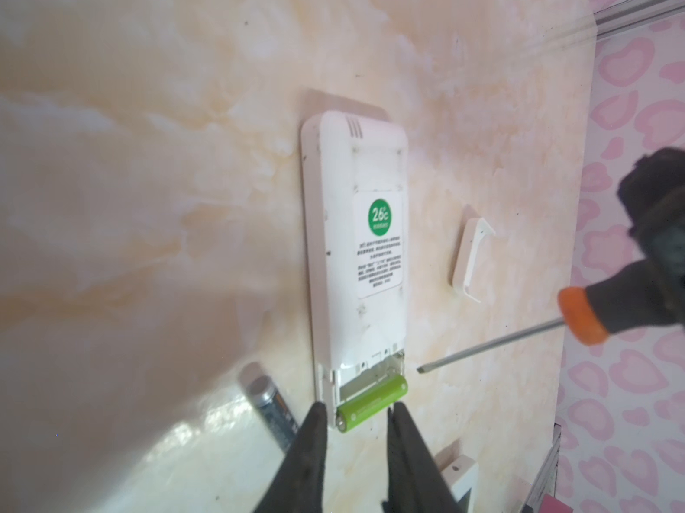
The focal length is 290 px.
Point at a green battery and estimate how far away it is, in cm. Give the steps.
Pixel: (392, 389)
Opposite edges: (336, 422), (406, 382)
Span in pixels = sqrt((406 - 336)**2 + (422 - 382)**2) = 81 px
True span ~ 3.9 cm
Distance = focal length * true span / span in pixels = 290 * 3.9 / 81 = 14.0 cm
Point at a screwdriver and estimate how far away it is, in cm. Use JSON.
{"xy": [617, 304], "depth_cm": 8.8}
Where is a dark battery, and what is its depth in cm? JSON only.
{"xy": [262, 391], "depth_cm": 11.4}
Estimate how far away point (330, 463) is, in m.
0.144
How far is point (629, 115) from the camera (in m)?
0.515
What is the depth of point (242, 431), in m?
0.110
